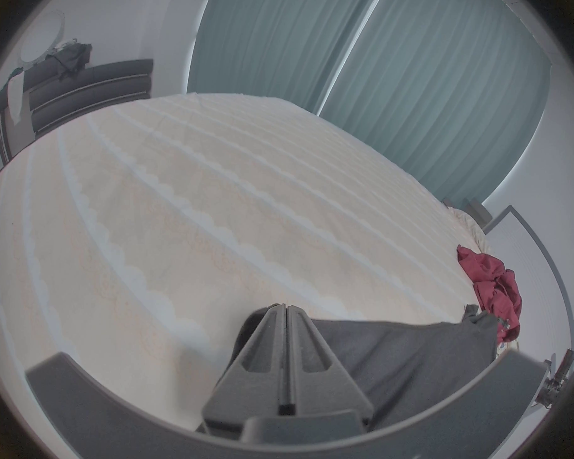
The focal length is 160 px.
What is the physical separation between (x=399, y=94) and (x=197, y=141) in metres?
1.502

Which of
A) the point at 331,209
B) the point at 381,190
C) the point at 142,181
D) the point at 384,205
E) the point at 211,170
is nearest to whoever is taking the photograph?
the point at 142,181

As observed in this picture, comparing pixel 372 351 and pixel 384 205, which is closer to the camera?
pixel 372 351

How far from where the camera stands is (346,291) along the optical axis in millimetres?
153

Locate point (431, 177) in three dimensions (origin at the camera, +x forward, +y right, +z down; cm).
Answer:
(113.2, 131.2, -46.4)

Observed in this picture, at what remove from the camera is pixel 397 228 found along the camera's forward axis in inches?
11.52

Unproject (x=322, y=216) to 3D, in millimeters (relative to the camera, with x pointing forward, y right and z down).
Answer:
(219, 49, -18)

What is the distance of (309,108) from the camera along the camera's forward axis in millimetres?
1194

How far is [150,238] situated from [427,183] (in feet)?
5.997

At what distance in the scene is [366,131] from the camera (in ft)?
3.744

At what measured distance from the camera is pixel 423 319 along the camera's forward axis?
6.48 inches

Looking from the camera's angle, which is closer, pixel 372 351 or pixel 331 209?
pixel 372 351

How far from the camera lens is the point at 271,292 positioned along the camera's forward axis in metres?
0.127

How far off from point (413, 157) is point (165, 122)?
1641 mm

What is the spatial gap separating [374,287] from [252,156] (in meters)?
0.265

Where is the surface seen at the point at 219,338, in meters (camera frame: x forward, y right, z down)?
(0.091, -0.045, 0.073)

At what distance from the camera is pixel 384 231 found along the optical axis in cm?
26.3

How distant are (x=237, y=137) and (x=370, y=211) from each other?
29.7 centimetres

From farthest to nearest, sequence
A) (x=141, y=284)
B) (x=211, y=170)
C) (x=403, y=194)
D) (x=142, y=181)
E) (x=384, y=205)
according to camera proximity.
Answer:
(x=403, y=194), (x=384, y=205), (x=211, y=170), (x=142, y=181), (x=141, y=284)

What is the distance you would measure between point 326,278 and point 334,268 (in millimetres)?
19

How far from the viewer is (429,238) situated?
0.347 metres

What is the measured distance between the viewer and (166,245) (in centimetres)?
11.5

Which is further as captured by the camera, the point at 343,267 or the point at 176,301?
the point at 343,267
